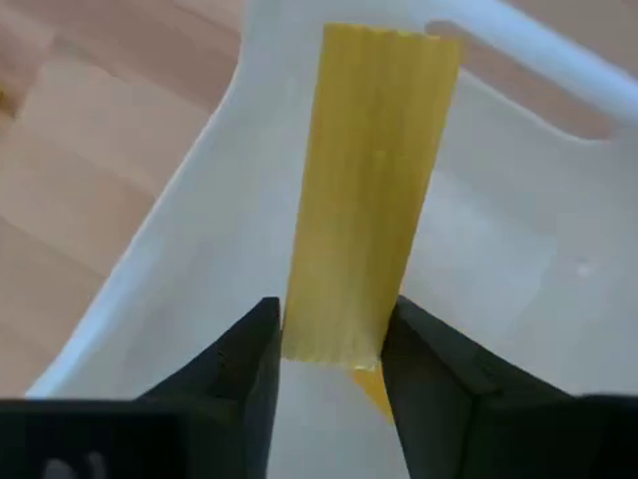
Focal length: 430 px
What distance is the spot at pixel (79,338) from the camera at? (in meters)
0.186 meters
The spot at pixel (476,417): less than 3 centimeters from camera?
No
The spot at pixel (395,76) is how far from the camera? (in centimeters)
7.5 centimeters
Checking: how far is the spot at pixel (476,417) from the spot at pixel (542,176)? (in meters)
0.147 meters
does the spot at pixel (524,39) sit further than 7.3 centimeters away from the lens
Yes
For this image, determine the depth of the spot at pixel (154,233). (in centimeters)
18.6 centimeters
